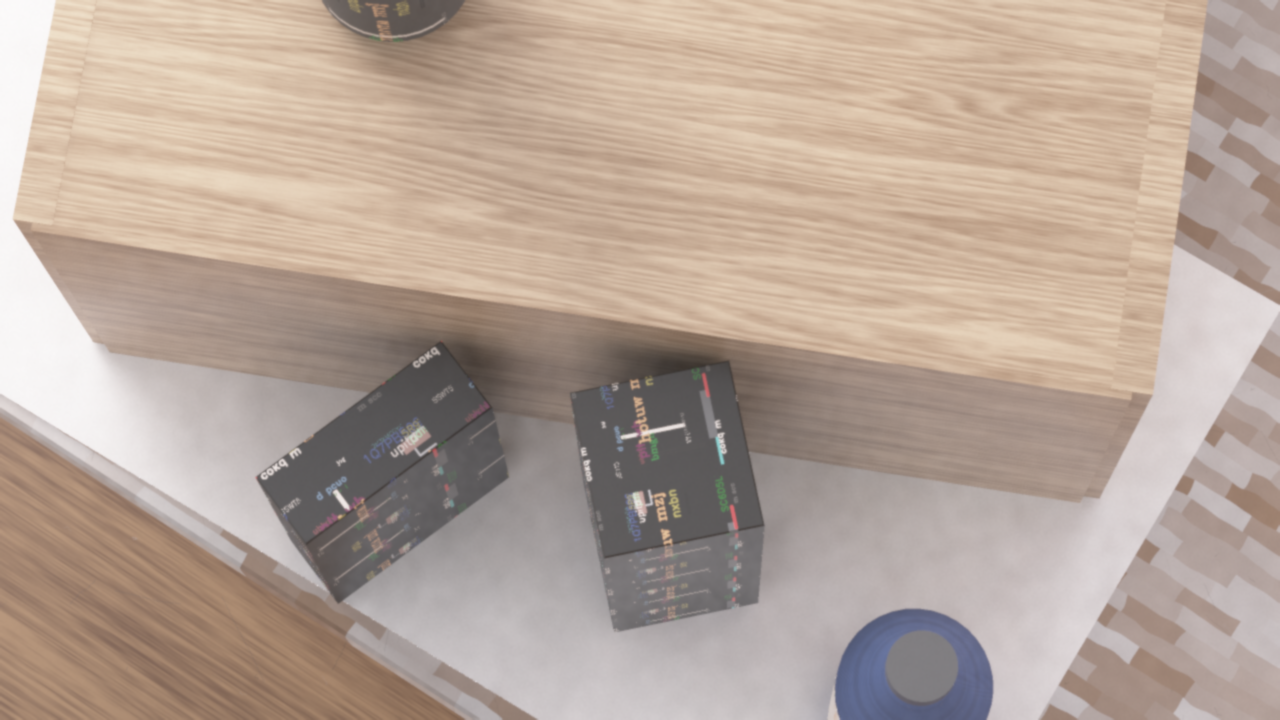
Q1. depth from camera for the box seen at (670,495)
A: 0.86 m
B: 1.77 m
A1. B

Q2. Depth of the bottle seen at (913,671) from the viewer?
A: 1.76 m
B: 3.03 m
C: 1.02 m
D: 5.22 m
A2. A

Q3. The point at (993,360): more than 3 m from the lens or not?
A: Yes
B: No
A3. B

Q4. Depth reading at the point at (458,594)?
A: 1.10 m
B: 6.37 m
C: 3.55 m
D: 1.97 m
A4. D

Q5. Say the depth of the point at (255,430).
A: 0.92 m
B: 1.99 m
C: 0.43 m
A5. B

